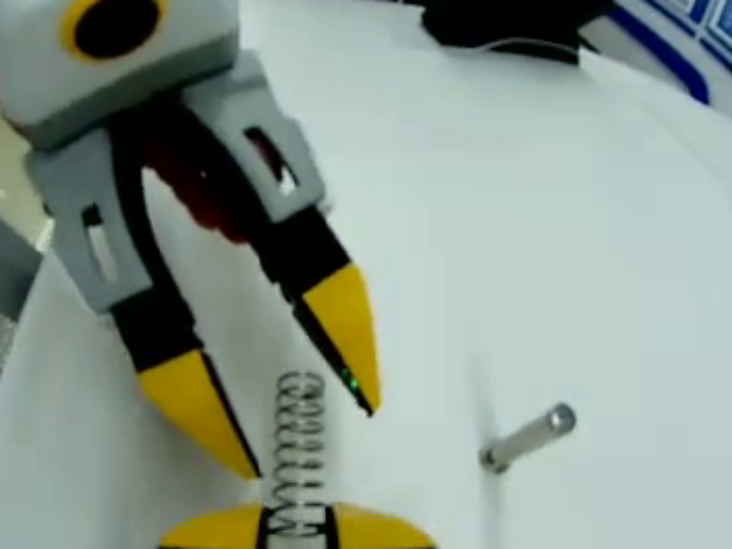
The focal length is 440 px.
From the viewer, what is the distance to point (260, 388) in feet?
0.61

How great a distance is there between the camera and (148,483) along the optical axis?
149 millimetres

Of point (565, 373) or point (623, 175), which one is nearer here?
point (565, 373)

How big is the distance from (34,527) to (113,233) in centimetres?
13.9

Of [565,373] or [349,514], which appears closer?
[349,514]

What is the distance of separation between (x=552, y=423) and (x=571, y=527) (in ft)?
0.27

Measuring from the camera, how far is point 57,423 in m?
0.15

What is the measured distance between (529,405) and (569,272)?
101 millimetres

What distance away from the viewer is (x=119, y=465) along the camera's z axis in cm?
15.1

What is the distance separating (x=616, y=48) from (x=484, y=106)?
3327 millimetres

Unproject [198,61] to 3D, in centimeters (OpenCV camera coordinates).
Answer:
(-4.5, -6.2, 10.7)

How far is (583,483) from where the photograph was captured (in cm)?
18.1

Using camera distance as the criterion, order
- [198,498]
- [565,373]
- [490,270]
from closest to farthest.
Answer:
1. [198,498]
2. [565,373]
3. [490,270]

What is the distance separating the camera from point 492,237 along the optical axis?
26.6 centimetres

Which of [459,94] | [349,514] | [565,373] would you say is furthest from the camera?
[459,94]

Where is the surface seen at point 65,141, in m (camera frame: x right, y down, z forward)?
(-0.090, -0.043, 0.106)

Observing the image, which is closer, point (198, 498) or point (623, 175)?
point (198, 498)

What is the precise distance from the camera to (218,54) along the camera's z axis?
0.11m

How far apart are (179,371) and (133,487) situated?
7.9cm

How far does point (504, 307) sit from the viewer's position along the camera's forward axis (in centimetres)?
23.5

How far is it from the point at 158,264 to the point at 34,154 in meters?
0.06

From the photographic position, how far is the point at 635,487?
0.596 ft

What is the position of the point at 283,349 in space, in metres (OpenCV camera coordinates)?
(-0.038, 0.035, 0.199)
